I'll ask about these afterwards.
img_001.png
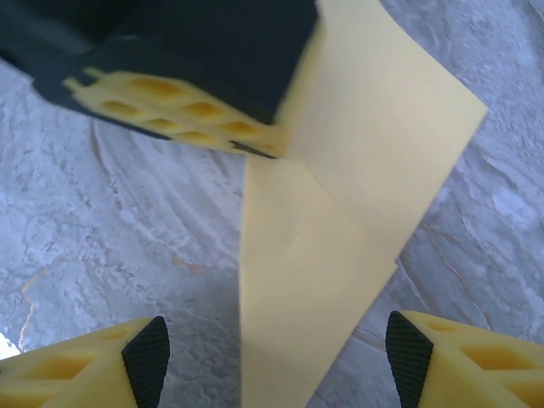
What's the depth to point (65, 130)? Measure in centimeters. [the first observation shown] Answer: Approx. 13.4 centimeters
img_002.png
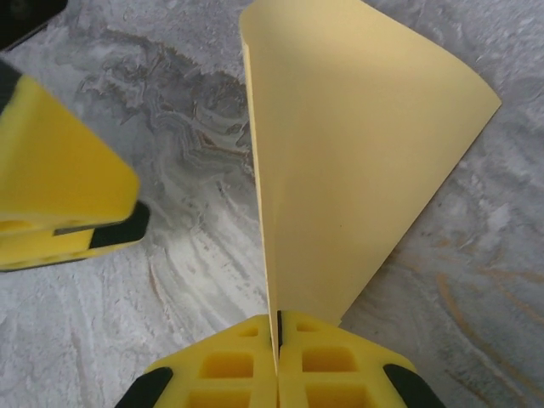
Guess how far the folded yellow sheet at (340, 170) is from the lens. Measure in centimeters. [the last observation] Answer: Approx. 14.0 centimeters
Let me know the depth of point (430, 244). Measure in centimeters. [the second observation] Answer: Approx. 11.6 centimeters
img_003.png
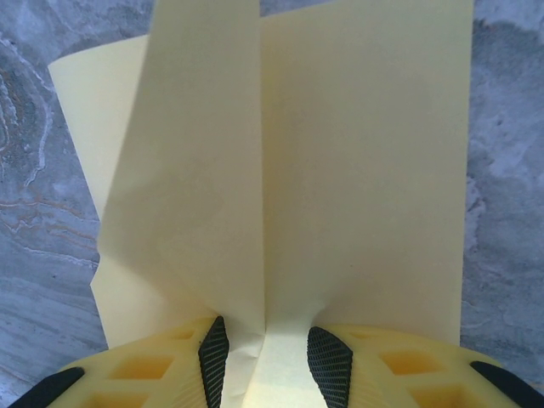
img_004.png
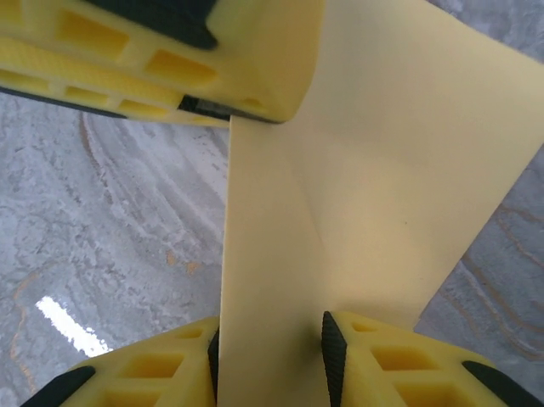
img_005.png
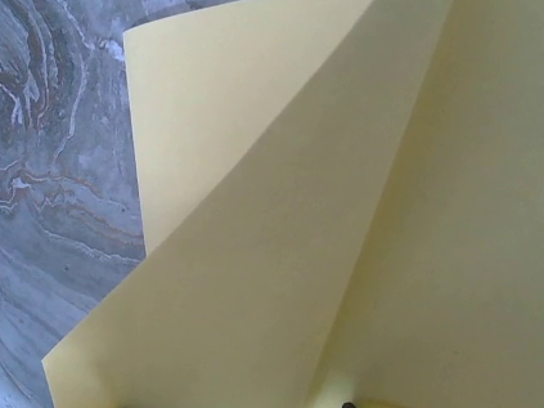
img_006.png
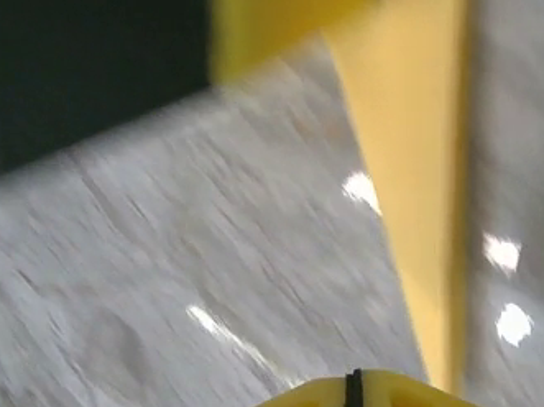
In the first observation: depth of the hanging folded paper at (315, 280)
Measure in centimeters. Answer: Approx. 13.1 centimeters
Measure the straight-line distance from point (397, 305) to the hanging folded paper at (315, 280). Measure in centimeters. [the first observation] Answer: Approx. 3.5 centimeters
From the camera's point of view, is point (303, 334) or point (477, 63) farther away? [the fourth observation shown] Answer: Point (477, 63)
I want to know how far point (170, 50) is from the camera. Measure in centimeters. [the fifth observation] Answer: Approx. 10.5 centimeters
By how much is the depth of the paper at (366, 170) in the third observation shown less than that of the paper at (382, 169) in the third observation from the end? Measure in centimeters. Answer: 4.1 centimeters
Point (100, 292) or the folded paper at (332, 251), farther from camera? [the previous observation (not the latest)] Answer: Point (100, 292)
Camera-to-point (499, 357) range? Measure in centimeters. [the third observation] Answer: Approx. 7.6 centimeters
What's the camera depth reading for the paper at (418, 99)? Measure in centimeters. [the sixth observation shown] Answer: Approx. 11.4 centimeters
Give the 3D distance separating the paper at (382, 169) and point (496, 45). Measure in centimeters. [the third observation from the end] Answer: Approx. 6.8 centimeters
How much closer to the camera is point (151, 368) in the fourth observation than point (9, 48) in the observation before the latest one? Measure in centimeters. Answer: 7.4 centimeters
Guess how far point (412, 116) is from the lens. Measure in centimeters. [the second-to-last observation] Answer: Approx. 7.8 centimeters
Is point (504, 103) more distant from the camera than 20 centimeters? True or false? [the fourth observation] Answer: False
